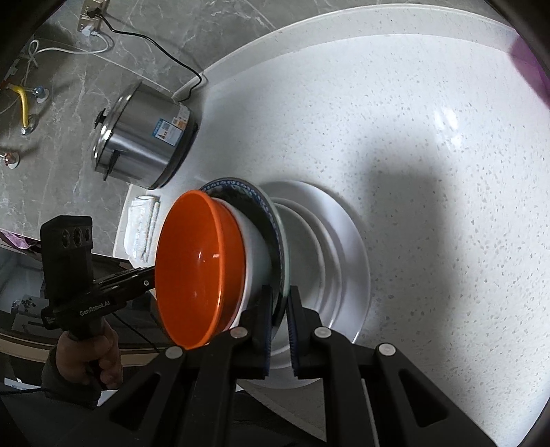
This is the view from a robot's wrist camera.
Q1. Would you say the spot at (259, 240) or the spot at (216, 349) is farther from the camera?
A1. spot at (259, 240)

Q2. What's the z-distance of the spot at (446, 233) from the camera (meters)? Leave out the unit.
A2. 0.125

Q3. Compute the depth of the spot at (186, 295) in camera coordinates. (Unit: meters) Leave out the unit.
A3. 0.178

